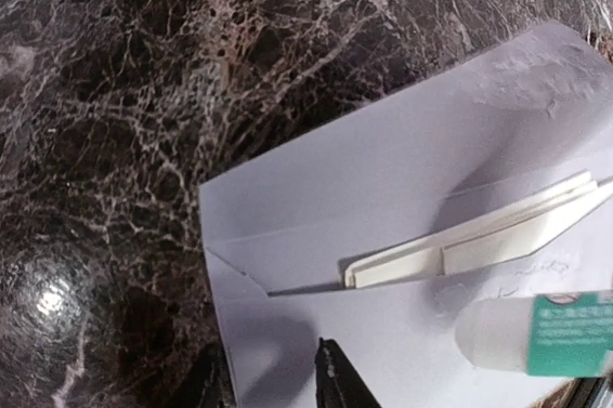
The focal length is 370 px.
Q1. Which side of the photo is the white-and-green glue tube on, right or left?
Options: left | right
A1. right

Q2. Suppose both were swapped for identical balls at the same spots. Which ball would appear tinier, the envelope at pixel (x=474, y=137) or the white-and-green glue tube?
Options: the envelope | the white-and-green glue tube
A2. the envelope

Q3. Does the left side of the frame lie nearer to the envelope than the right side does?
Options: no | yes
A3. no

